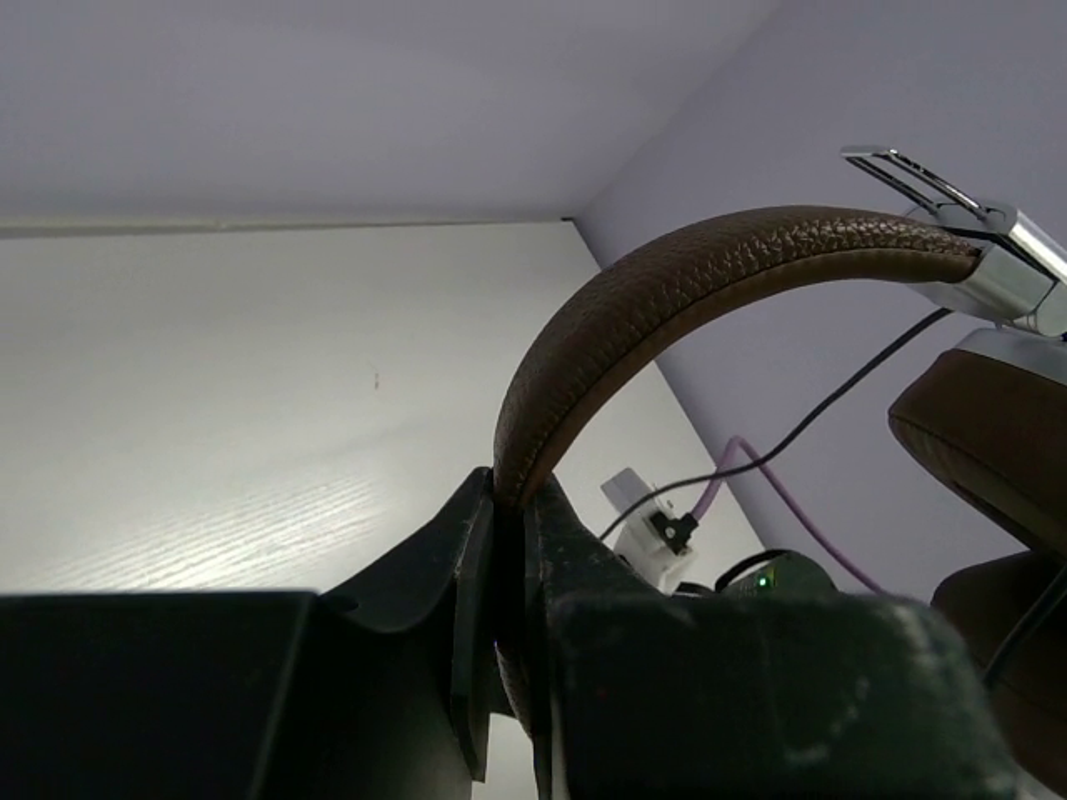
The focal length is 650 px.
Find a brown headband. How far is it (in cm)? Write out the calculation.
Location: (727, 262)
Endpoints: (499, 419), (892, 216)
Apparent size = sqrt((892 - 499)**2 + (419 - 216)**2) = 442 px
Physical size ~ 7.9 cm
Depth = focal length * physical size / apparent size = 650 * 7.9 / 442 = 11.6 cm
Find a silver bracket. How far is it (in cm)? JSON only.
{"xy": [1017, 287], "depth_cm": 12.5}
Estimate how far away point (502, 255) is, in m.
0.86
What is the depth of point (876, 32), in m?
0.69
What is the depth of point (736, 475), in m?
0.92
